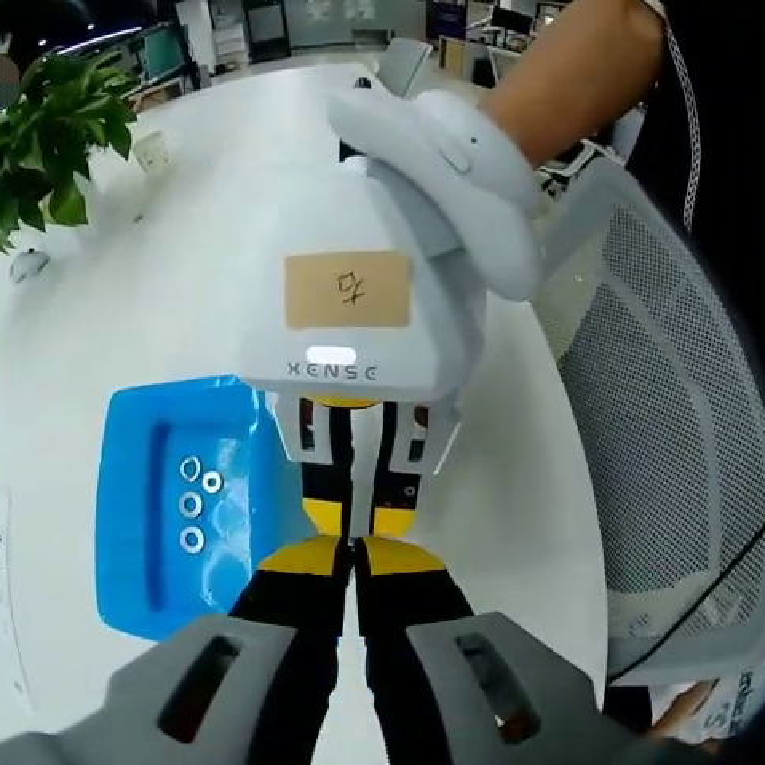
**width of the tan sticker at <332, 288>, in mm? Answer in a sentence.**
To fit around the tan sticker at <332, 288>, the fingers should spread 15 mm.

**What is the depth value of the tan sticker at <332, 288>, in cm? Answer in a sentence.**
The tan sticker at <332, 288> lies at roughly 6.5 cm from the camera.

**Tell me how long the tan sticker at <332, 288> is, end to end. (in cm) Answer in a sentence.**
The span of the tan sticker at <332, 288> along its longest direction is 2.5 cm.

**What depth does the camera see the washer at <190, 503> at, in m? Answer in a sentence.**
The z-distance from the camera to the washer at <190, 503> is 0.215 m.

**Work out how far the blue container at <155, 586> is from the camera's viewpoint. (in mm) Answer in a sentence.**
The depth of the blue container at <155, 586> is 183 mm.

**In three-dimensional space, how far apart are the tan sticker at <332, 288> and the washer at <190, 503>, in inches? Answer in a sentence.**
The estimated distance from the washer at <190, 503> to the tan sticker at <332, 288> is 8.5 in.

